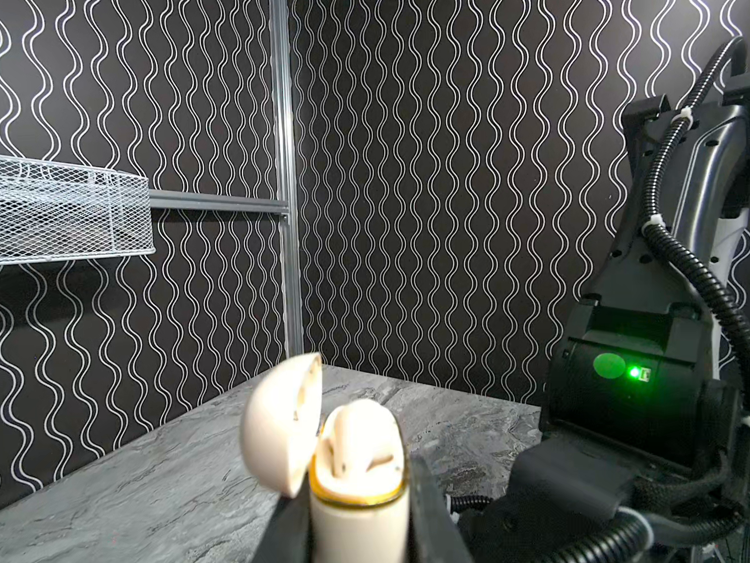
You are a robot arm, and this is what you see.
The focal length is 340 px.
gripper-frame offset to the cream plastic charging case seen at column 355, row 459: 2 mm to the left, 25 mm up and 14 mm back
